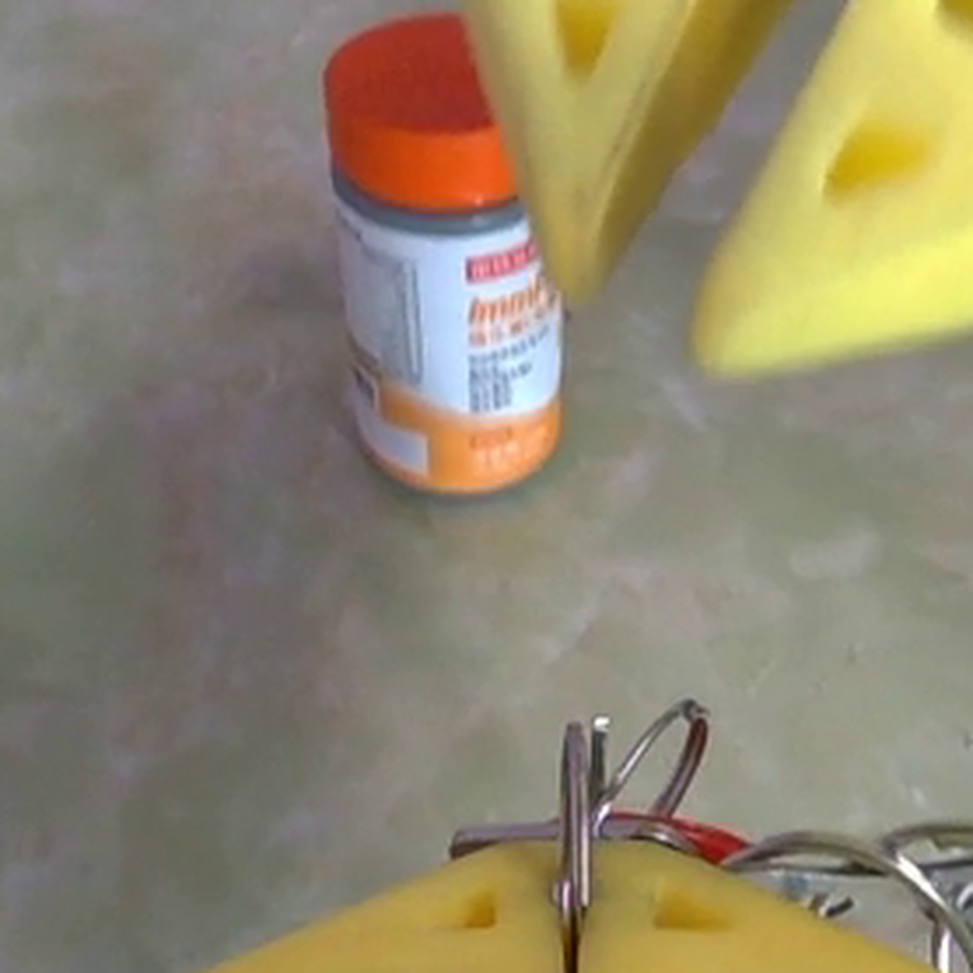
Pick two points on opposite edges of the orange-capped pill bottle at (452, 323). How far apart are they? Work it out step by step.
Physical size ≈ 11.2 cm
Edges: (430, 15), (464, 490)
Size in the image = √((464 - 430)² + (490 - 15)²) = 476 px
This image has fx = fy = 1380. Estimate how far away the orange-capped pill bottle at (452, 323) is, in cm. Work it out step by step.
Depth = focal length · physical size / size in the image = 1380 · 11.2 / 476 = 32.5 cm
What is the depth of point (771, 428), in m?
0.370
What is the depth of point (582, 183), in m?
0.086
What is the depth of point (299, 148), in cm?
46.8
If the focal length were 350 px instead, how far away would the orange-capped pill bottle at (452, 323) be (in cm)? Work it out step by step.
Depth = focal length · physical size / size in the image = 350 · 11.2 / 476 = 8.2 cm
